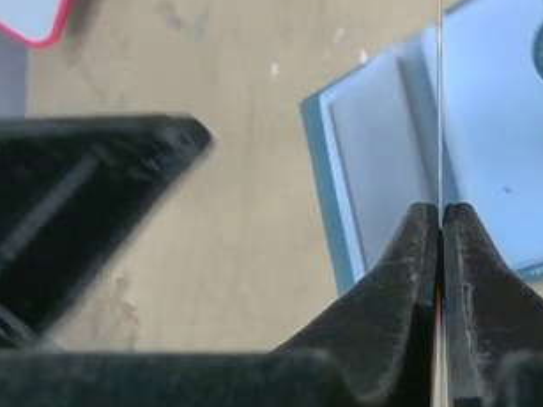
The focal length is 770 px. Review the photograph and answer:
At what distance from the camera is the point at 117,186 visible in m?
0.25

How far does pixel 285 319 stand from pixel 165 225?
140mm

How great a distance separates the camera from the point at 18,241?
0.24 metres

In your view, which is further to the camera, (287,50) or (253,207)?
(253,207)

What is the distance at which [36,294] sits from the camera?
24.0 centimetres

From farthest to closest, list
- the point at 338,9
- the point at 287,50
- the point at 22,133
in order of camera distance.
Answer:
the point at 287,50 → the point at 338,9 → the point at 22,133

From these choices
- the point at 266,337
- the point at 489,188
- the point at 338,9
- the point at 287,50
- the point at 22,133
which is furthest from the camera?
the point at 266,337

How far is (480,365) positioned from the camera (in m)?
0.07

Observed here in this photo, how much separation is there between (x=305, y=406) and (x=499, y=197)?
238 mm

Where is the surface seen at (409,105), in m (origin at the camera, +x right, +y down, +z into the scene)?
(0.054, -0.038, 0.298)

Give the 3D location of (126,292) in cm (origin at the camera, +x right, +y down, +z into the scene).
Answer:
(-9.3, 5.9, 56.0)

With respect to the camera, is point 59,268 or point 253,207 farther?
point 253,207

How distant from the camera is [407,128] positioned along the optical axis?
30.0cm

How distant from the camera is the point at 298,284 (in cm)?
38.2

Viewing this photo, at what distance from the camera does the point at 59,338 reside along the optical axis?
2.225ft

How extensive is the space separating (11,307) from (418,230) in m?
0.15

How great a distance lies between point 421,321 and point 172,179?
17.7 cm

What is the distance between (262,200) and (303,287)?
2.09 inches

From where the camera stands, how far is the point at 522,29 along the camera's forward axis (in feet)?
0.80

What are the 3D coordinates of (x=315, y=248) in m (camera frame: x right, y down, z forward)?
(0.022, 0.021, 0.367)

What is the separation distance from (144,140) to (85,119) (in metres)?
0.02

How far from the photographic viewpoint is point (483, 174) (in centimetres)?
26.4

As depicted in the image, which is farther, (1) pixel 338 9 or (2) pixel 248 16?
(2) pixel 248 16
